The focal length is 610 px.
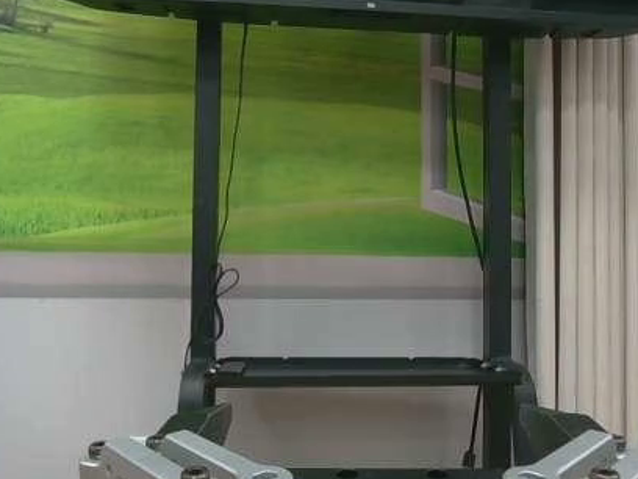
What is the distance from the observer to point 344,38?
3.968 feet

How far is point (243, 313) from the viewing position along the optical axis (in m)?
1.147

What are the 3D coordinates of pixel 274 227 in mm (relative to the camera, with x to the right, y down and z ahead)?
(-84, -21, 1163)

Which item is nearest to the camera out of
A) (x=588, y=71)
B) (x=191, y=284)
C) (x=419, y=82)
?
(x=191, y=284)

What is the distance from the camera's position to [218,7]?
3.151ft

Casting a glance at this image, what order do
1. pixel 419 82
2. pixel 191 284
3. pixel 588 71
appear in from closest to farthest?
pixel 191 284 < pixel 588 71 < pixel 419 82

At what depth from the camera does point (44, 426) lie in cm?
109.6

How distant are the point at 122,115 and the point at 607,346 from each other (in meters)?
0.981

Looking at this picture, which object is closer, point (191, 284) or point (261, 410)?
point (191, 284)

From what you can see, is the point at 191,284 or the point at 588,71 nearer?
the point at 191,284

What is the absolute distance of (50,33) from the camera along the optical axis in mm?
1153

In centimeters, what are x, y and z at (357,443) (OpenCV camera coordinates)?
(7.3, 39.0, 114.0)

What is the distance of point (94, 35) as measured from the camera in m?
1.161

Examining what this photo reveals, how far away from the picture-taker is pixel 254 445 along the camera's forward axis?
1.117 meters

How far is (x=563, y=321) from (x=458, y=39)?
58.9cm

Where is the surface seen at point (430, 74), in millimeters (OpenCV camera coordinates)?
(222, -327, 1220)

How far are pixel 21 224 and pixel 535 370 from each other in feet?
3.168

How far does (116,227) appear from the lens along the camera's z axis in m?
1.136

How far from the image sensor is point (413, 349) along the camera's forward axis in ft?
3.833

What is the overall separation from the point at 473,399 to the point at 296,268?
0.430 m

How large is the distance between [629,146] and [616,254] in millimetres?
203

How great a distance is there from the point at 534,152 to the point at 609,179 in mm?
144
